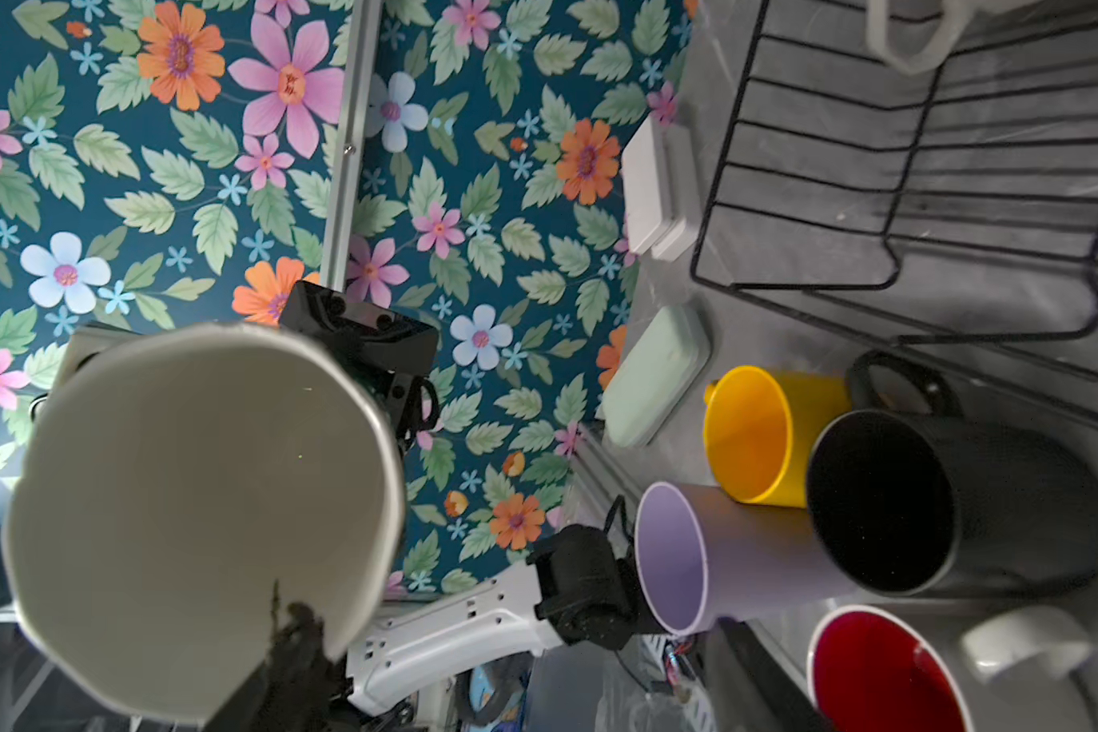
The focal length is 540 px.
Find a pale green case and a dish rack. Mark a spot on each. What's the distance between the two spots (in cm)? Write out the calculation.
Pale green case: pixel (669, 356), depth ~ 53.7 cm
Dish rack: pixel (999, 208), depth ~ 30.3 cm
Offset across the image ~ 14.4 cm
Depth offset = 53.7 - 30.3 = 23.4 cm
Distance = sqrt(offset across the image**2 + depth offset**2) = sqrt(14.4**2 + 23.4**2) = 27.5 cm
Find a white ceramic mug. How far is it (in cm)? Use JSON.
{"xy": [935, 702], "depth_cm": 29.0}
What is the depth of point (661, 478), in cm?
59.2
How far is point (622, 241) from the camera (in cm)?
77.9
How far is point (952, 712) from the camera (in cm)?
28.5
